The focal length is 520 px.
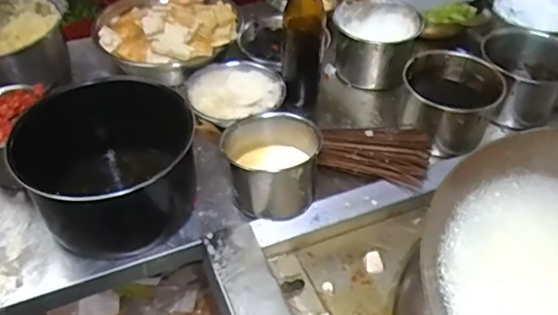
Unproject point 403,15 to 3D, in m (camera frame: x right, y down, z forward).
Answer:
(0.222, -0.252, 0.936)

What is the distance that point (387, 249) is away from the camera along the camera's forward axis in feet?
2.46

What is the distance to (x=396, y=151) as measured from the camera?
2.472 feet

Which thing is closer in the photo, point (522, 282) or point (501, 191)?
point (522, 282)

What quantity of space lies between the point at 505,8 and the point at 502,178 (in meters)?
0.41

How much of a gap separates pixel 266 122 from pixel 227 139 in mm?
61

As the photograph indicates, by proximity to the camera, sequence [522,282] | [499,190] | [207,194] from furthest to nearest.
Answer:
[207,194]
[499,190]
[522,282]

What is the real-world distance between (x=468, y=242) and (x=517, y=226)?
77 millimetres

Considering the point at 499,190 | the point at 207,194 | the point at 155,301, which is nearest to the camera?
the point at 499,190

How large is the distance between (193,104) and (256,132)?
0.15m

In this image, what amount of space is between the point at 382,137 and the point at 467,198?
0.18 meters

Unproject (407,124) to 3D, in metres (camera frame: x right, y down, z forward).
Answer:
(0.204, -0.052, 0.830)

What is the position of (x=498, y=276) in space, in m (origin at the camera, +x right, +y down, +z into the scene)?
(0.243, 0.131, 0.578)

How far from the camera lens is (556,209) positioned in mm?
650

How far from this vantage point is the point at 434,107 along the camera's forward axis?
77.5 centimetres

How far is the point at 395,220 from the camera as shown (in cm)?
77.4

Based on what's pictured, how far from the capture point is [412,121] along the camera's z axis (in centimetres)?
82.8

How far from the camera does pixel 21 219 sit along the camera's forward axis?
731 millimetres

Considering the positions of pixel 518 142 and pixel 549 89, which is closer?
pixel 518 142

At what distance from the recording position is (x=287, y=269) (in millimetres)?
727

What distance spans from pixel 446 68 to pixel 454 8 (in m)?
0.22

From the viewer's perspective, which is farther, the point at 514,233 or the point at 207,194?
the point at 207,194

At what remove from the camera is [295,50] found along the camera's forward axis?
837mm
